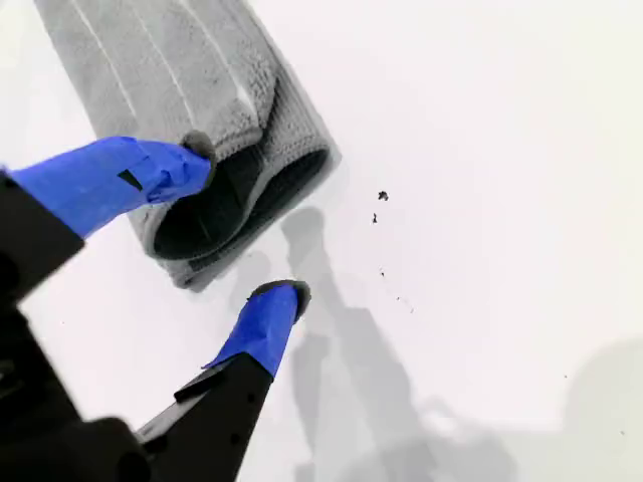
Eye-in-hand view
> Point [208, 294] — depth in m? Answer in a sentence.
It's roughly 0.22 meters from the lens.
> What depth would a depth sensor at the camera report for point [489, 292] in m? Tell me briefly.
Estimated at 0.15 meters.
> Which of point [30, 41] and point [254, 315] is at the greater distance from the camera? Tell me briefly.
Point [30, 41], by depth.
